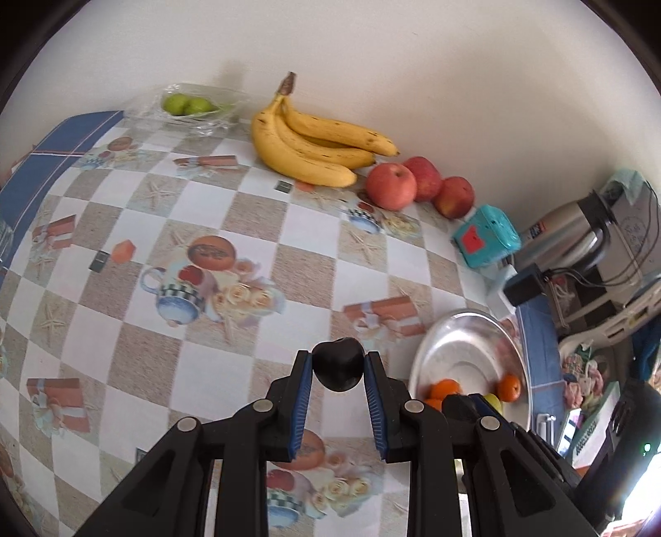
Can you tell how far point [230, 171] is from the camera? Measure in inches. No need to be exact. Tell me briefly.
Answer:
Looking through the camera, point [230, 171] is about 11 inches away.
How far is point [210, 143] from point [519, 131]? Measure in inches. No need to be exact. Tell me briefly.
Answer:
Point [210, 143] and point [519, 131] sit about 21 inches from each other.
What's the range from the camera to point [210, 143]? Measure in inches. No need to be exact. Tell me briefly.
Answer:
The z-distance from the camera to point [210, 143] is 12 inches.
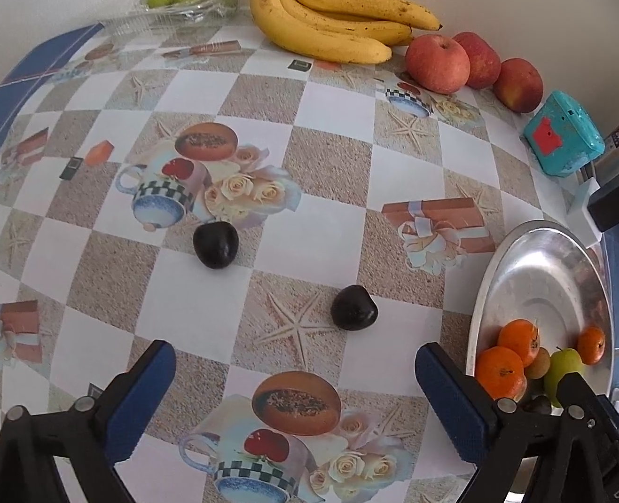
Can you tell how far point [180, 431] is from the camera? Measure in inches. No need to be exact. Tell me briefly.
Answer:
Looking through the camera, point [180, 431] is about 5 inches away.
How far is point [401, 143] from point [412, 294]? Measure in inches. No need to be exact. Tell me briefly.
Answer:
Point [401, 143] and point [412, 294] sit about 5 inches from each other.
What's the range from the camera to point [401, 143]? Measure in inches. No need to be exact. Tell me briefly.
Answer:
The z-distance from the camera to point [401, 143] is 9 inches.
